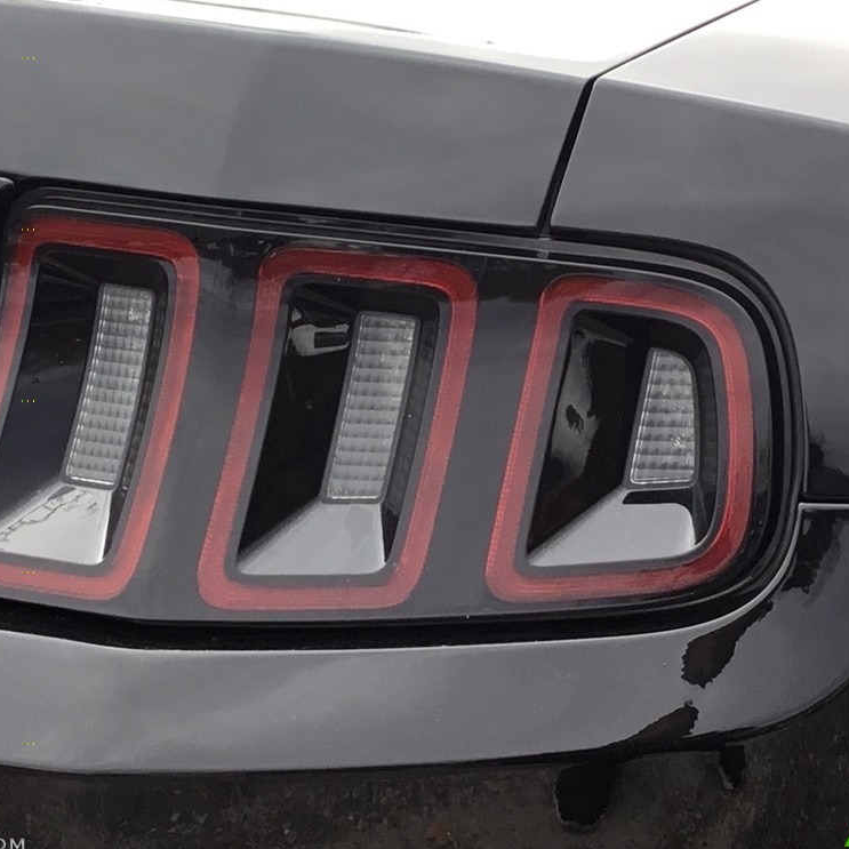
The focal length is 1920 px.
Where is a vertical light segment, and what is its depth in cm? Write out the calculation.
Pixel: (109, 386)
Edges: (90, 482), (130, 288)
Size in the image = √((130 - 90)² + (482 - 288)²) = 198 px
Physical size ≈ 9.8 cm
Distance from the camera = focal length · physical size / size in the image = 1920 · 9.8 / 198 = 95.0 cm
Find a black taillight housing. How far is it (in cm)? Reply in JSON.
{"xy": [360, 427], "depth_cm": 93.7}
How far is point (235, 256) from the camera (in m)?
0.922
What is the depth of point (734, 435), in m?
0.926
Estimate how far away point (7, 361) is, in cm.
96.5
